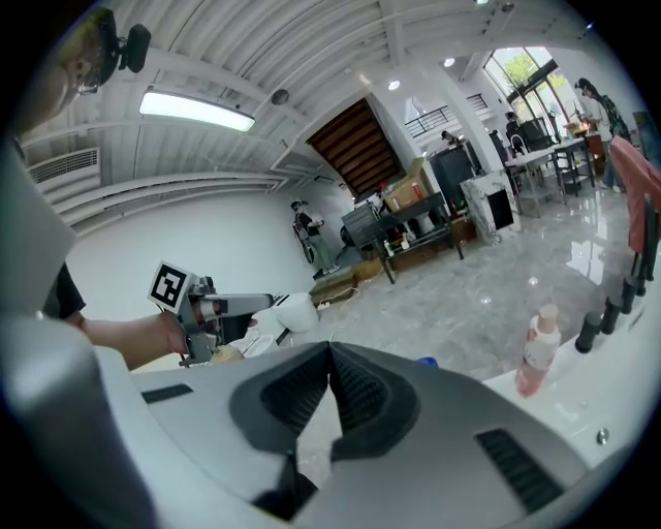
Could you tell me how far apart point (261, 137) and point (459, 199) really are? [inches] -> It's about 123.3 inches.
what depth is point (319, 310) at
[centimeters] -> It's 250.5 centimeters away.
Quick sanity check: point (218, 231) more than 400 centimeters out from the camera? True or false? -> false
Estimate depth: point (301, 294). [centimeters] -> Its depth is about 219.9 centimeters.
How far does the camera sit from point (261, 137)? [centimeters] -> 189.1 centimeters or so.
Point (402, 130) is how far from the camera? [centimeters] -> Close to 174.0 centimeters.
